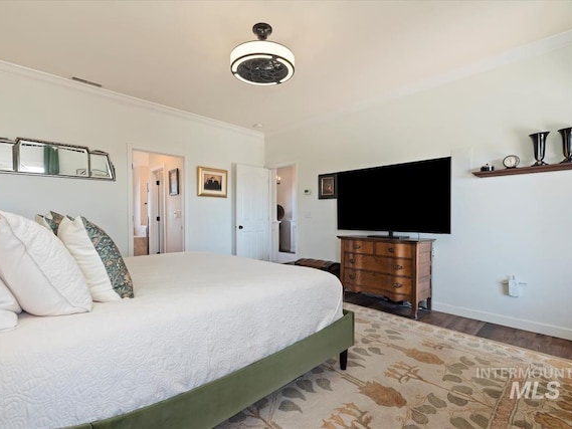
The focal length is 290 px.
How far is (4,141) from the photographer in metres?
3.00

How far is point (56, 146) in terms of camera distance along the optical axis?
333 centimetres

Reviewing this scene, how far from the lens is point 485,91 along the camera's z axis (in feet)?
10.2

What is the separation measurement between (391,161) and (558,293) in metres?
2.12

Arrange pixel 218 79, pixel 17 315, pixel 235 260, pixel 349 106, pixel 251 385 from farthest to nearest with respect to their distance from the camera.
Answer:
pixel 349 106, pixel 218 79, pixel 235 260, pixel 251 385, pixel 17 315

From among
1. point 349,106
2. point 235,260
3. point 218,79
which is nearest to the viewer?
point 235,260

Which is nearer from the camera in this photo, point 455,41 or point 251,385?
point 251,385

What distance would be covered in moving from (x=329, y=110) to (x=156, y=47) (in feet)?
8.34

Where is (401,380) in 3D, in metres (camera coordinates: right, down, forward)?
(0.77, 1.11, 1.96)

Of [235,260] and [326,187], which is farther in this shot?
[326,187]

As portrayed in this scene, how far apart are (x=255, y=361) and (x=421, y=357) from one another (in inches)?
58.7

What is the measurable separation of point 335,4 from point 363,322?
2834mm

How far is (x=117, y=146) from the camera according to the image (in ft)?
12.5

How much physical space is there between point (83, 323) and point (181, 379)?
447 millimetres

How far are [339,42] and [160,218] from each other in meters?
4.69

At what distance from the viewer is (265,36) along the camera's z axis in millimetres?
2463

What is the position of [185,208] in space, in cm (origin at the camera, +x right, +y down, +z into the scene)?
(-161, -10, 457)

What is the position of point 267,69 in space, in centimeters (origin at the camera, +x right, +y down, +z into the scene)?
(-16, -123, 247)

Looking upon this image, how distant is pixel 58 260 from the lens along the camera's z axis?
1.12m

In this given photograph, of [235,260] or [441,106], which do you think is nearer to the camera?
[235,260]

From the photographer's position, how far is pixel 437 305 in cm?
343

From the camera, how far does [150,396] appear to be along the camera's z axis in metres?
1.10

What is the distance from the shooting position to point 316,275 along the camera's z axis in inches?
77.5
